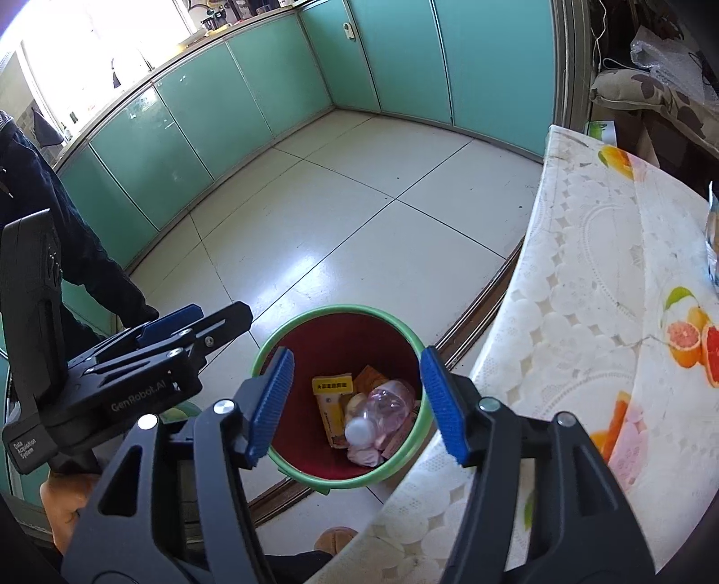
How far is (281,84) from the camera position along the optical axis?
1165mm

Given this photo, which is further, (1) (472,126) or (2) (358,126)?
(2) (358,126)

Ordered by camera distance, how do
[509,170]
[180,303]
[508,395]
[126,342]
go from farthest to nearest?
[180,303]
[509,170]
[126,342]
[508,395]

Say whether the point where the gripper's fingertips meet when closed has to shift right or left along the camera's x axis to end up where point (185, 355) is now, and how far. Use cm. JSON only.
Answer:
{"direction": "left", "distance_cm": 6.8}

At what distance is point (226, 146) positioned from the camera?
3.929 feet

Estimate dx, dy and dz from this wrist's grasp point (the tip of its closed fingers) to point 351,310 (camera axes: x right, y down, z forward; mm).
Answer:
(-10, 2, 242)

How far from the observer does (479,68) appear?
0.645 m

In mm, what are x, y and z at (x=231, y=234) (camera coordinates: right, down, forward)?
(-499, -187, 1001)

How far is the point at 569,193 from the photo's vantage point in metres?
0.137

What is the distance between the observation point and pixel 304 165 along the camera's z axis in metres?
1.127

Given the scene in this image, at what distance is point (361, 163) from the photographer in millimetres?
1012

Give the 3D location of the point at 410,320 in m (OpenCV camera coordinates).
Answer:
(0.117, 0.086, 0.608)

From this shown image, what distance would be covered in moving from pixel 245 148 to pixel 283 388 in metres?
1.512

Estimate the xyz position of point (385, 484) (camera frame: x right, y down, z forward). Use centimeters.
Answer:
(5.3, 39.0, 42.5)

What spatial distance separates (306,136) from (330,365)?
1.277 meters

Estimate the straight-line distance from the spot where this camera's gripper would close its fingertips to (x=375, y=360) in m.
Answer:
0.372

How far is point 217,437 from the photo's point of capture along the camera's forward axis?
0.195ft

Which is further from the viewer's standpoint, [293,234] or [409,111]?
[409,111]

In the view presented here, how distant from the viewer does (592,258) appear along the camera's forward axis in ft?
0.365

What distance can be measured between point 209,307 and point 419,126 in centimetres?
112.0

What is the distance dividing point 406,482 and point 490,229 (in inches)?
28.23

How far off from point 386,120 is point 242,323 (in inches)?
52.69

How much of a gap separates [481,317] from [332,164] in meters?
0.845

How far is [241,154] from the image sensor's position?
1.281m

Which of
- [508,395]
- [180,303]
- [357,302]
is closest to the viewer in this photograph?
[508,395]

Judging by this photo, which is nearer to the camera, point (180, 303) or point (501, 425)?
point (501, 425)

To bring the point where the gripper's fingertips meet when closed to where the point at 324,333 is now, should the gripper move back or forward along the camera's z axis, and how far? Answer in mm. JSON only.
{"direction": "forward", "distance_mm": 282}
